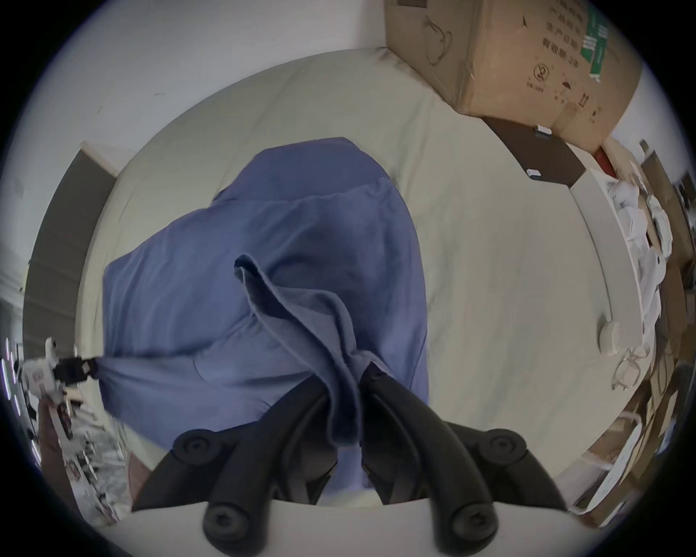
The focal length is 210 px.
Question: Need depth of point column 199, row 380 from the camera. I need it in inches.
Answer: 7.3 in.

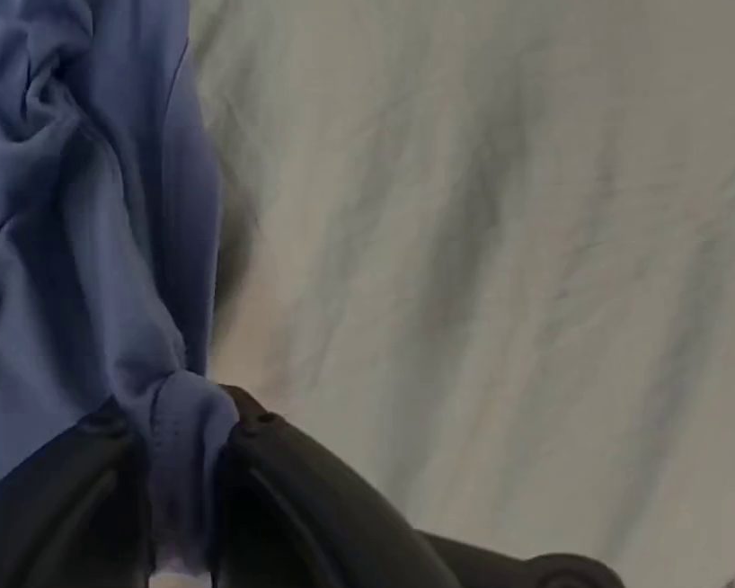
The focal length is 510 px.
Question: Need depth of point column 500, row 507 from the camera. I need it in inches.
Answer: 6.4 in.

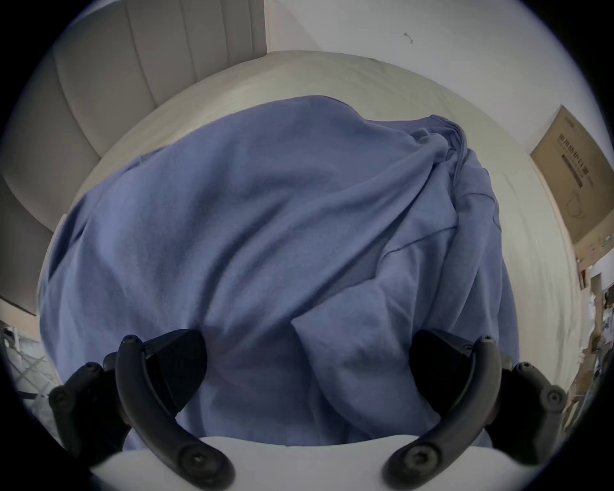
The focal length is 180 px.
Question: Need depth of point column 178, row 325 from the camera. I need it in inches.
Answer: 2.9 in.

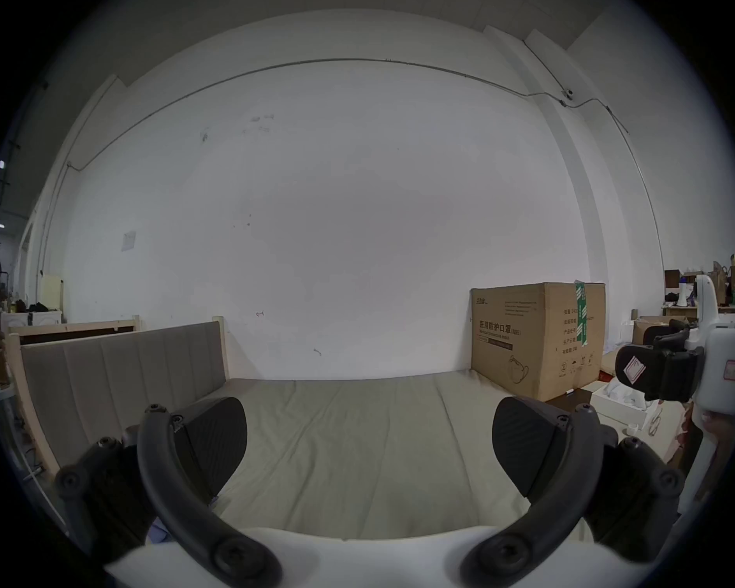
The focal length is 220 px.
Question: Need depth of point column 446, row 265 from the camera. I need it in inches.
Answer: 49.6 in.

